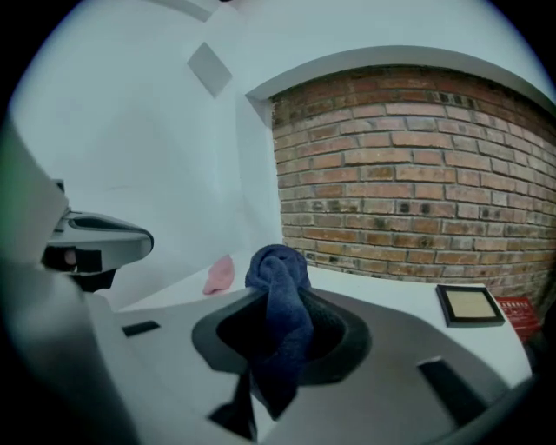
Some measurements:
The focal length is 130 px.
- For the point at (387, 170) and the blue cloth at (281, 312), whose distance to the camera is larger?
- The point at (387, 170) sits farther back.
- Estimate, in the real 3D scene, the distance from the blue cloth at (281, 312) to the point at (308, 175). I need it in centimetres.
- 51.9 cm or so.
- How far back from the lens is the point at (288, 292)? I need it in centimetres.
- Maybe 8.0 cm.
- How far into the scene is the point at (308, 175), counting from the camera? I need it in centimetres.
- Maybe 51.4 cm.
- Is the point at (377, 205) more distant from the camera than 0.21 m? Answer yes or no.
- yes
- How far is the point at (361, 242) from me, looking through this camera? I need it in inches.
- The camera is 18.1 in from the point at (361, 242).
